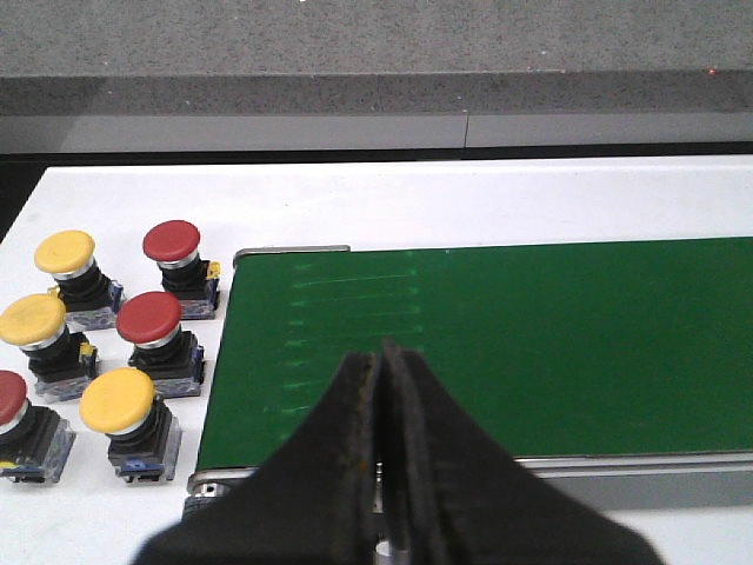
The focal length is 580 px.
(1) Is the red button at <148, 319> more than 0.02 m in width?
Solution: yep
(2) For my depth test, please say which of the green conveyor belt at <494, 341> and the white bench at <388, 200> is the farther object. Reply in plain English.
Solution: The white bench is farther.
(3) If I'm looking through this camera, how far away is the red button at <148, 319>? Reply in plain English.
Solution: The depth is 0.347 m.
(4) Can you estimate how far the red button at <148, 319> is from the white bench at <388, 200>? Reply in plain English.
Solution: 0.252 m or so.
